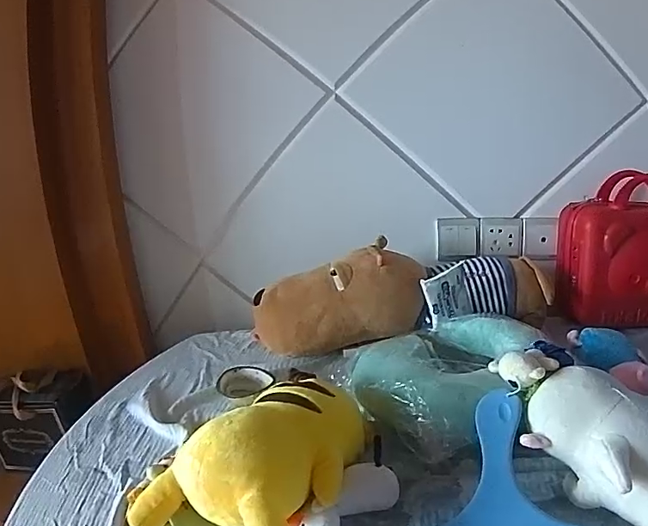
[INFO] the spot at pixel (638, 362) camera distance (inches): 24.7
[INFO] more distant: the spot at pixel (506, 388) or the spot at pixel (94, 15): spot at pixel (94, 15)
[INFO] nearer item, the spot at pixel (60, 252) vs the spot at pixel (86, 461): spot at pixel (86, 461)
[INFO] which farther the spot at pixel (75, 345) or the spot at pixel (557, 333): spot at pixel (75, 345)
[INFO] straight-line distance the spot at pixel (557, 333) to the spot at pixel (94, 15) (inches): 41.7
